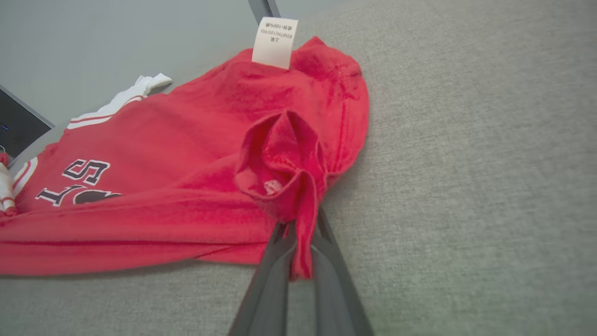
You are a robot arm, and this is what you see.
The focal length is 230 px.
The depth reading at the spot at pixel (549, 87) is 0.111 m.
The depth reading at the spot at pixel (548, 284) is 0.072 m.
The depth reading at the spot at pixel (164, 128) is 0.190 m.
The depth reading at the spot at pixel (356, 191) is 0.111 m.
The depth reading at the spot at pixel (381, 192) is 0.107 m.
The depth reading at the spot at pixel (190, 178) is 0.141 m.
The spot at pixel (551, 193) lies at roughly 0.086 m from the camera.
